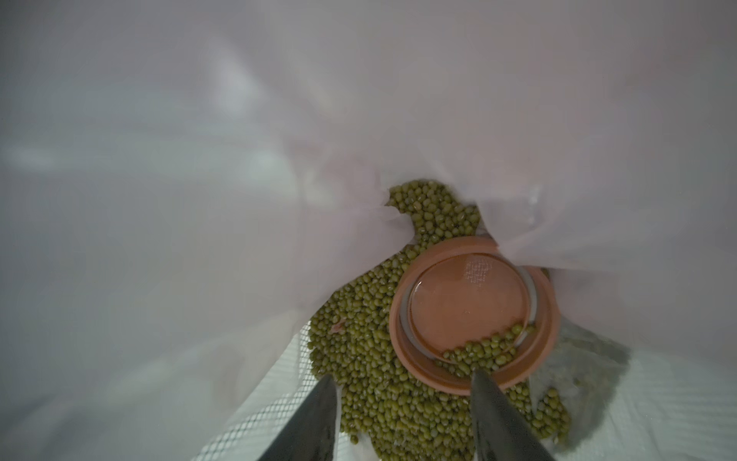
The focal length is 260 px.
Given pixel 499,438 and pixel 328,409, the farther one from the lens is pixel 328,409.
From pixel 328,409 to pixel 314,404 it is 1.1cm.
Pixel 294,426 sits 7.1cm from the camera.
The real-world distance between pixel 320,419 and pixel 294,426 is approximately 1.1cm.
Pixel 489,423 lies at roughly 7.0cm from the camera.
